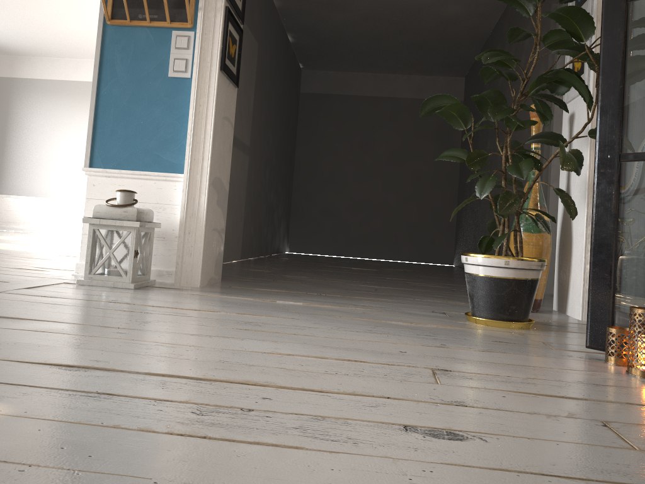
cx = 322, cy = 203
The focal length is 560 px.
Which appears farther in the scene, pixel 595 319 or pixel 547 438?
pixel 595 319

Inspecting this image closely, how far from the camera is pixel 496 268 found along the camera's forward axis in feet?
7.53

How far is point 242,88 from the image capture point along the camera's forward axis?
5.32 m

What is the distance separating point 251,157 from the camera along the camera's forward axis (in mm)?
5896

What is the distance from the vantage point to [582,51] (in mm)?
2446

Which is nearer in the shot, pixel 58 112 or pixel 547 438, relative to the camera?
pixel 547 438

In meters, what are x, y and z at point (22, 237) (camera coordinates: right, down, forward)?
(-3.94, 0.44, 7.33)

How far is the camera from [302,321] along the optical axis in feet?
6.85

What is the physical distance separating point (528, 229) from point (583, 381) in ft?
5.17

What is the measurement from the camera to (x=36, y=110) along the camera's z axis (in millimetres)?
9512

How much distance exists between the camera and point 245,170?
568 centimetres

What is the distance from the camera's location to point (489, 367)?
1.52 metres

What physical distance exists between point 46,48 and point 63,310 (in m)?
8.43

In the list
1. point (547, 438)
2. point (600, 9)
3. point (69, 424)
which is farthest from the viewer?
point (600, 9)

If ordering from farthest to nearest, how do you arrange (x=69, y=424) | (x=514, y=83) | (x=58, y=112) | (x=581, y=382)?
(x=58, y=112) > (x=514, y=83) > (x=581, y=382) > (x=69, y=424)

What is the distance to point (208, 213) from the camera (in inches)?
118

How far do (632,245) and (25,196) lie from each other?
9689 mm

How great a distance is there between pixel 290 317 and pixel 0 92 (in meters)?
9.49

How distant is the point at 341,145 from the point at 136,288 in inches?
259

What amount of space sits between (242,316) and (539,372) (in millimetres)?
1071

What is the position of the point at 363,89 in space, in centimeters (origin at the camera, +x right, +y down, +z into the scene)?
(67, -186, 904)

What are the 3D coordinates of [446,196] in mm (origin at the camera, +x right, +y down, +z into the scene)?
(1960, -120, 8823)

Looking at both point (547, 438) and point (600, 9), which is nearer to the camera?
point (547, 438)
